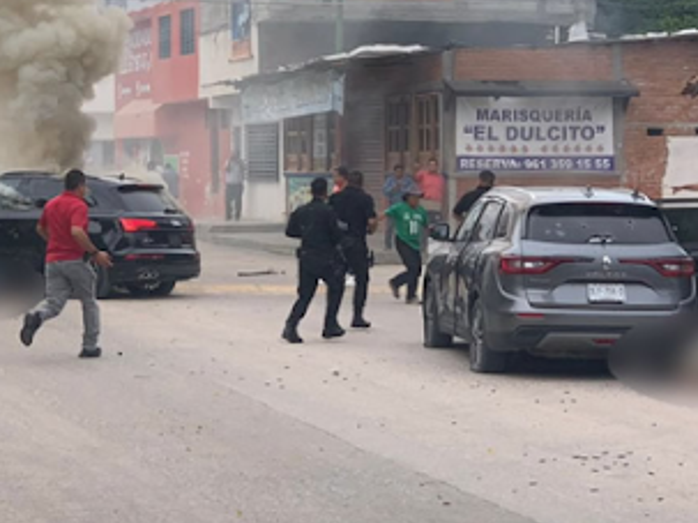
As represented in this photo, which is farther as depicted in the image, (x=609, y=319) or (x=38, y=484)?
(x=609, y=319)

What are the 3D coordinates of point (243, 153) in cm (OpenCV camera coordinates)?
(-313, -319, 5276)

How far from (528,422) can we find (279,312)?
931 cm

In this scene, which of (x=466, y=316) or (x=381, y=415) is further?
(x=466, y=316)

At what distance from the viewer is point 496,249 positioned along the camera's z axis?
14961 millimetres

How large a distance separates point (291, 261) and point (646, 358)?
18.5 metres

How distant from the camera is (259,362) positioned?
1568 cm

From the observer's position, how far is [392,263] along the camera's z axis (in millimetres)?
32097

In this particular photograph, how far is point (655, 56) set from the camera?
35.8 meters

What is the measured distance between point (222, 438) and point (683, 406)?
144 inches

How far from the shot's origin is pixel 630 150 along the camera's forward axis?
3613cm

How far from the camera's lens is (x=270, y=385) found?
14.1 meters

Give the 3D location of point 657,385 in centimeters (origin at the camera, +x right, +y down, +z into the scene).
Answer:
(242, 98, 1413)

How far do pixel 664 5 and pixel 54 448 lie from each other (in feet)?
177

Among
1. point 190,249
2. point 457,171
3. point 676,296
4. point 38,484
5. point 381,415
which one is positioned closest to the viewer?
point 38,484

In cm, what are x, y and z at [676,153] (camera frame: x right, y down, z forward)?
(657, -218, 3622)

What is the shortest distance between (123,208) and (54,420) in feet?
35.1

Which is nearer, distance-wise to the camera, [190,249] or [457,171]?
[190,249]

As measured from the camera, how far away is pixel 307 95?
4056 centimetres

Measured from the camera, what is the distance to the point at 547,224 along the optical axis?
14846mm

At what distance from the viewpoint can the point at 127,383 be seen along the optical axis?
46.3ft

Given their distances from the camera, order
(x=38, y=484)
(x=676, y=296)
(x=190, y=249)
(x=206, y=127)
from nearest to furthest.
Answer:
(x=38, y=484)
(x=676, y=296)
(x=190, y=249)
(x=206, y=127)

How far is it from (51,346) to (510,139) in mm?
18943
